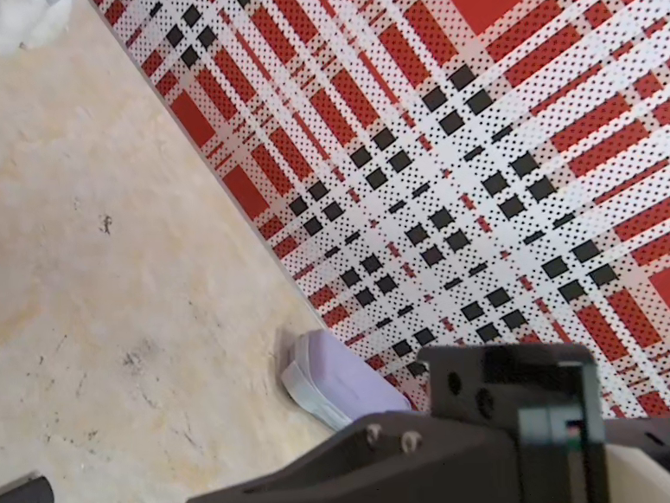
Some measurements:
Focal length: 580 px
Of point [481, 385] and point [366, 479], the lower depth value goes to point [366, 479].
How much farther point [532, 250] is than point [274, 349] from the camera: 98 millimetres.
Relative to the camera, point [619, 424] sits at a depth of 209 millimetres.
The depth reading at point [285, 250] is 784 millimetres.
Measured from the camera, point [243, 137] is 743 millimetres away.
